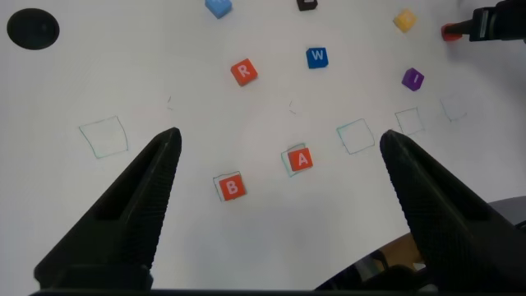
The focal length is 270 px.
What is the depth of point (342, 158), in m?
0.44
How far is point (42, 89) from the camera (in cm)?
34.6
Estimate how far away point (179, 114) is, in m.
0.38
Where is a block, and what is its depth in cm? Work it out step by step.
Location: (243, 70)
Endpoints: (238, 62), (249, 81)
Apparent size = sqrt((249 - 238)**2 + (81 - 62)**2) = 22 px
Real size ~ 3.2 cm
Depth = focal length * real size / apparent size = 270 * 3.2 / 22 = 39.3 cm
